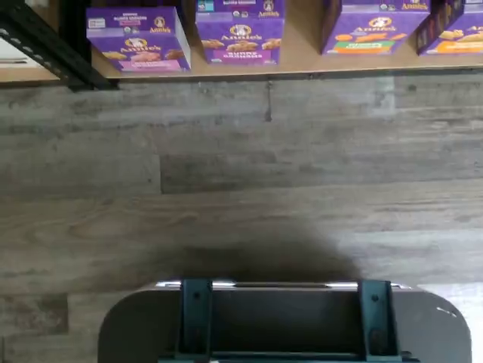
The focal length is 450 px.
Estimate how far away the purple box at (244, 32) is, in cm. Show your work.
True size: about 13.7 cm
Opposite edges: (198, 32), (282, 32)
Size in the image = 282 - 198 = 84 px
Depth = focal length * true size / size in the image = 450 * 13.7 / 84 = 73.4 cm
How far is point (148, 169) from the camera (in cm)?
96.7
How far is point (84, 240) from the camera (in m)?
0.96
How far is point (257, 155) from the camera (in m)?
0.96
